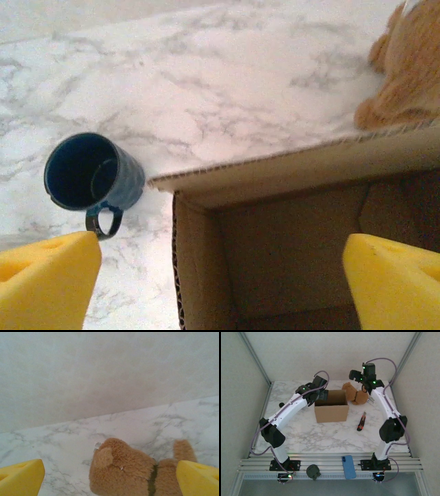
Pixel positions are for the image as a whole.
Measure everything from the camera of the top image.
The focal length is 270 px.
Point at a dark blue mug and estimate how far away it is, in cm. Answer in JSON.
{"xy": [93, 173], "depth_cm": 37.5}
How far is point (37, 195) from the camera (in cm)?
38.8
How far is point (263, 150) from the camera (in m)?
0.364
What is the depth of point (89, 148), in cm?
33.5
